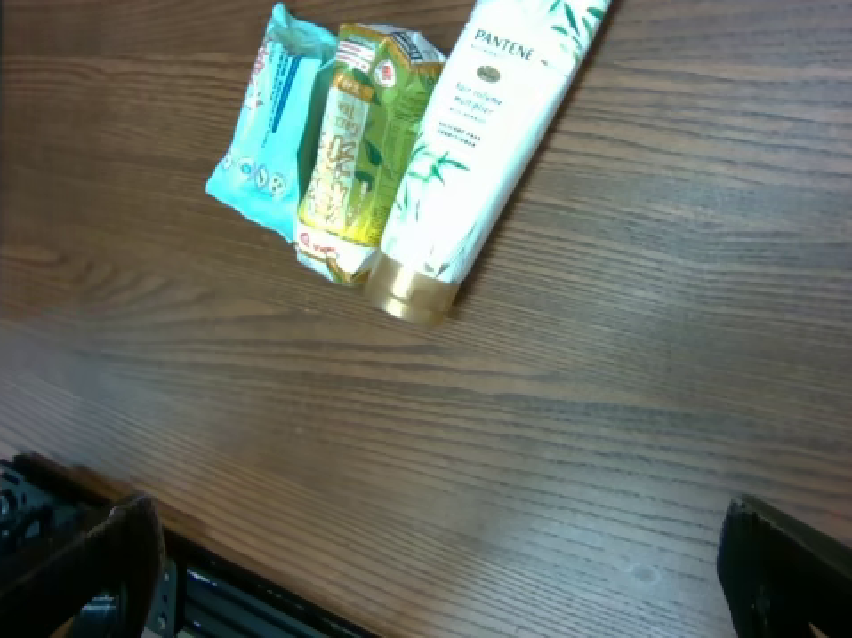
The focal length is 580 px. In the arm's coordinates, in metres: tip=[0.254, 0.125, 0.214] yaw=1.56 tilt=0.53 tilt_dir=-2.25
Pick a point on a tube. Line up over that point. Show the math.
Tube: at (527, 36)
Where the gripper would land: (619, 340)
Gap right in the image ~ -0.046 m
Gap up in the image ~ 0.150 m
Image right, in the arm's axes = (cos(yaw), sin(yaw)) = (cos(1.56), sin(1.56)) = (0.011, 1.000)
Image up, in the arm's axes = (-sin(yaw), cos(yaw)) = (-1.000, 0.011)
Move = gap right * image right + gap up * image up = -0.046 * (0.011, 1.000) + 0.150 * (-1.000, 0.011) = (-0.151, -0.044) m
Goal = tip + move = (0.254, 0.125) + (-0.151, -0.044) = (0.103, 0.081) m
Distance to move = sqrt((-0.151)**2 + (-0.044)**2) = 0.157 m
Lined up before the move (within 0.02 m)? 0.157 >= 0.02, so no
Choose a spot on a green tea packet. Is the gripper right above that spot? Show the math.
Green tea packet: at (390, 63)
Where the gripper would land: (619, 340)
Gap right in the image ~ -0.116 m
Gap up in the image ~ 0.143 m
Image right, in the arm's axes = (cos(yaw), sin(yaw)) = (cos(1.56), sin(1.56)) = (0.011, 1.000)
Image up, in the arm's axes = (-sin(yaw), cos(yaw)) = (-1.000, 0.011)
Move = gap right * image right + gap up * image up = -0.116 * (0.011, 1.000) + 0.143 * (-1.000, 0.011) = (-0.144, -0.114) m
Goal = tip + move = (0.254, 0.125) + (-0.144, -0.114) = (0.110, 0.011) m
Distance to move = sqrt((-0.144)**2 + (-0.114)**2) = 0.184 m
Lined up (within 0.02 m)? 0.184 >= 0.02, so no
